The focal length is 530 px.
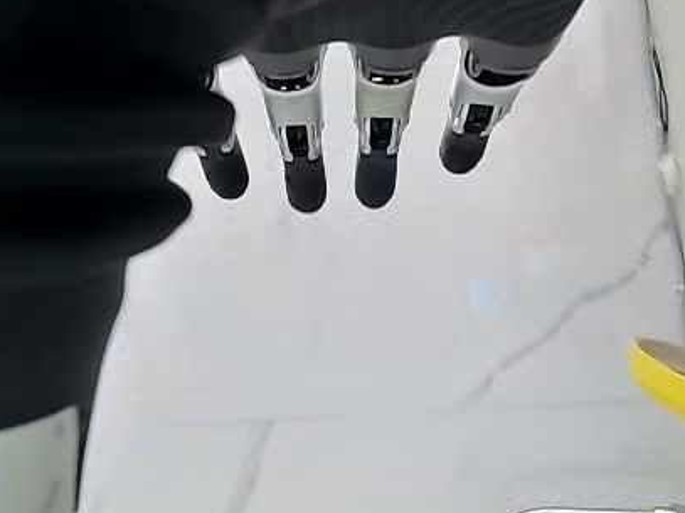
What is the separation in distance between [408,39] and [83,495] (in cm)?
145.5

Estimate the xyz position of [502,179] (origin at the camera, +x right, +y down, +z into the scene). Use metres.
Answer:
(0.239, -0.114, 0.814)

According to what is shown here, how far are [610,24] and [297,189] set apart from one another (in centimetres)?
75.2

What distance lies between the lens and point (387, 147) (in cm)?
17.5

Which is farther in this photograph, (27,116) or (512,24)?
(512,24)

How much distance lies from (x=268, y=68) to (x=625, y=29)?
2.628 ft

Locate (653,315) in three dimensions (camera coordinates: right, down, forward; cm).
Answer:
(42.6, 8.3, 74.6)

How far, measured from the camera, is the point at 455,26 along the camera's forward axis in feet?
0.278

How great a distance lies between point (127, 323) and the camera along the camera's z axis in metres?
1.150

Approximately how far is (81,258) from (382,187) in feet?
0.469

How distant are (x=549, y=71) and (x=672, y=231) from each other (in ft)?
0.913

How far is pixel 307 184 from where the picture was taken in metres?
0.178

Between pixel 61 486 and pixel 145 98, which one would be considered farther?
pixel 61 486

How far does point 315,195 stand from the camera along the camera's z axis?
0.614ft

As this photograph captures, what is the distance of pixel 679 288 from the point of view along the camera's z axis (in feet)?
2.413

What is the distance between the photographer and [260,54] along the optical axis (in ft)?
0.314

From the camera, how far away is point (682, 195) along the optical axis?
68.8 cm

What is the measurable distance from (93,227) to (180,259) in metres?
1.058

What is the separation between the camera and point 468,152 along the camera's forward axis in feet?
0.607

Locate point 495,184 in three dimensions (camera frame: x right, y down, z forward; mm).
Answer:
(230, -107, 817)
